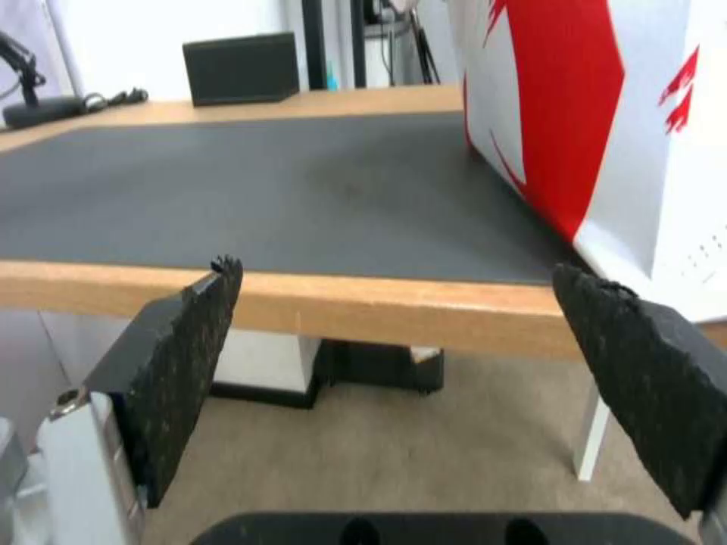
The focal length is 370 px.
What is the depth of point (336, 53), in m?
1.293
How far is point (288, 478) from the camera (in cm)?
111.8
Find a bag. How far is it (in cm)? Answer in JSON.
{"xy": [597, 97], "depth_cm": 17.8}
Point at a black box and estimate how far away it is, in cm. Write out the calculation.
Pixel: (254, 69)
Edges: (188, 76), (297, 65)
Apparent size = sqrt((297 - 188)^2 + (76 - 65)^2) = 110 px
True size ≈ 22.9 cm
Depth = focal length * true size / apparent size = 370 * 22.9 / 110 = 77.0 cm
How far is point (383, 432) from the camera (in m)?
1.197
